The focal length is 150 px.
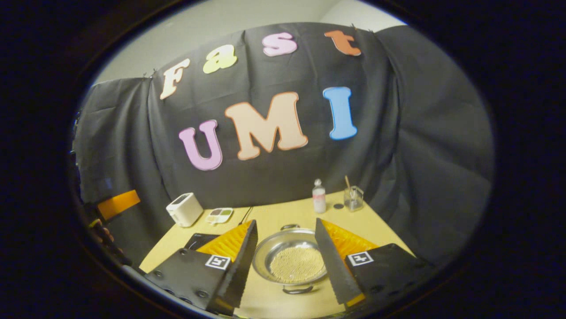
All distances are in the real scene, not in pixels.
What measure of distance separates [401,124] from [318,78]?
627 millimetres

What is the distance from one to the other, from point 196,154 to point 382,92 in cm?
122.4

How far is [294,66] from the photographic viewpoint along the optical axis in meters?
0.64

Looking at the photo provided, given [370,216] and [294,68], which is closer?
[370,216]

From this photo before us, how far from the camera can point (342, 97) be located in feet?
2.24

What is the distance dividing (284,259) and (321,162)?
60.0 centimetres

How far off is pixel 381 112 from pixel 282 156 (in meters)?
0.69

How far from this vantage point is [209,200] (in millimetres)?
834

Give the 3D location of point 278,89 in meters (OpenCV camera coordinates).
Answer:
(-0.026, -0.453, 0.675)

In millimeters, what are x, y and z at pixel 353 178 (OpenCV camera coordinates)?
(449, 110, 824)

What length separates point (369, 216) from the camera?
54.1 cm

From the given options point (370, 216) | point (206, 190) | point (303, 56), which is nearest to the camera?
point (370, 216)

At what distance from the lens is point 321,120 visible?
28.94 inches

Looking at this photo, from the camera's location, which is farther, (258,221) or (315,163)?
(315,163)

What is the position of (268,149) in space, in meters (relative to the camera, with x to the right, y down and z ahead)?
(-0.081, -0.083, 0.759)

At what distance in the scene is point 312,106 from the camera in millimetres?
712

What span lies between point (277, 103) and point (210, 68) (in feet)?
1.81

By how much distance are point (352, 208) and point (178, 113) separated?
1.20 meters

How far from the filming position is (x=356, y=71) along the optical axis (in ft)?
2.01

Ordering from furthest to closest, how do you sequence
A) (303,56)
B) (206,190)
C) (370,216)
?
(206,190), (303,56), (370,216)

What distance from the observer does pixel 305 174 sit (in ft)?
2.66

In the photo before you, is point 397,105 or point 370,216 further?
point 397,105

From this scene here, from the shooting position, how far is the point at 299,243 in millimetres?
465
